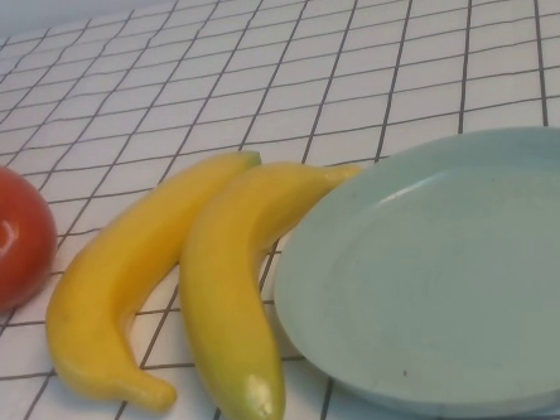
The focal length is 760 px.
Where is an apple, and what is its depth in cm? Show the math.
Position in the image: (3, 249)
Edges: (6, 168), (6, 310)
Span in pixels = 310 - 168 = 142 px
Actual span: about 7.5 cm
Distance from the camera = focal length * actual span / span in pixels = 760 * 7.5 / 142 = 40.1 cm
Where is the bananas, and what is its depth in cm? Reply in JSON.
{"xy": [134, 281], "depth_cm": 36.4}
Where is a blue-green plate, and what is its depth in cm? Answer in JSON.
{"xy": [501, 262], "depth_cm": 33.1}
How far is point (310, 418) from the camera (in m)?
0.296
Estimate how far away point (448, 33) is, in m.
0.539
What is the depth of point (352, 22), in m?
0.598
